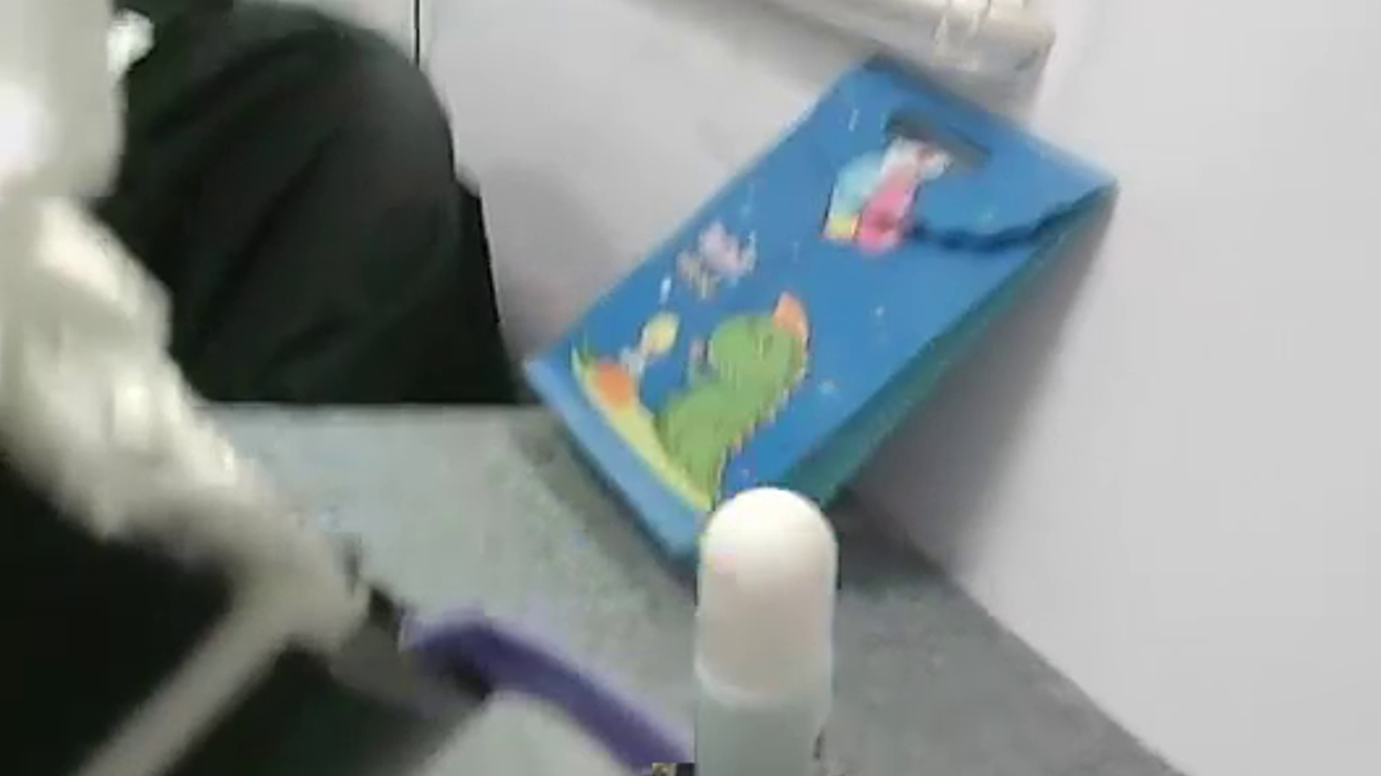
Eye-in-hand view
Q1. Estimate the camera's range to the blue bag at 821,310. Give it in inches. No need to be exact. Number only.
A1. 22

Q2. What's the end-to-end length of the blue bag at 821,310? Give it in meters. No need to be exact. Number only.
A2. 0.25

